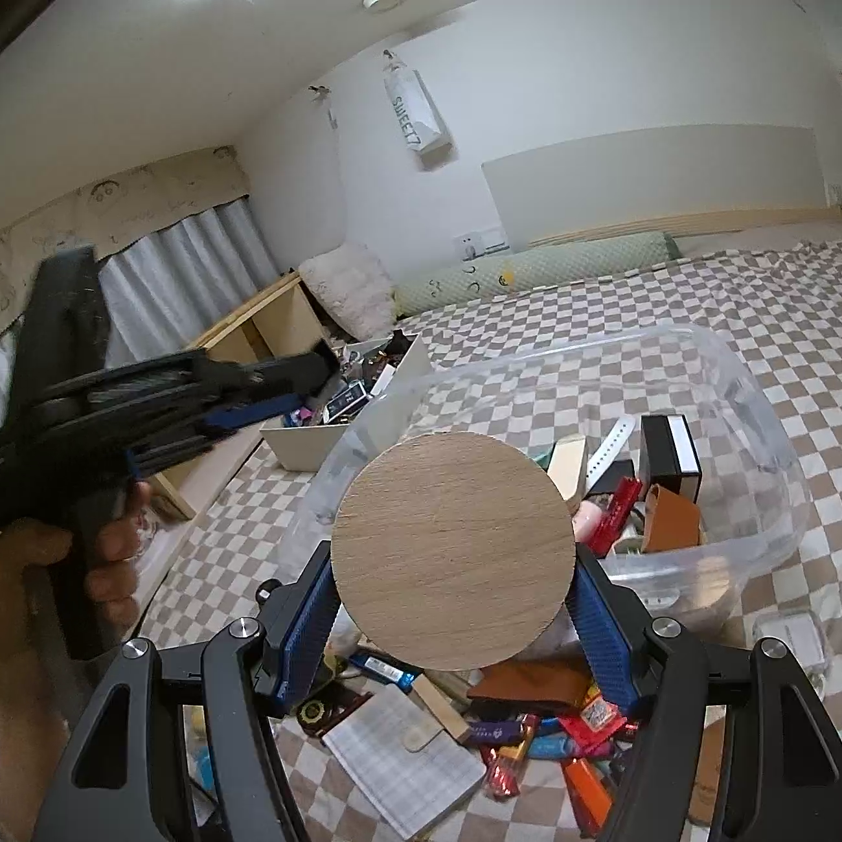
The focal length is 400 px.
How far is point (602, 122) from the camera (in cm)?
80.7
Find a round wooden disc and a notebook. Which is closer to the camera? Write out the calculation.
Round wooden disc: pixel (452, 536), depth ≈ 9.9 cm
Notebook: pixel (431, 784), depth ≈ 24.7 cm
Comparison: 9.9 < 24.7
Answer: round wooden disc
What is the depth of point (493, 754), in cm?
26.2
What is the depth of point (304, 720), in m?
0.330
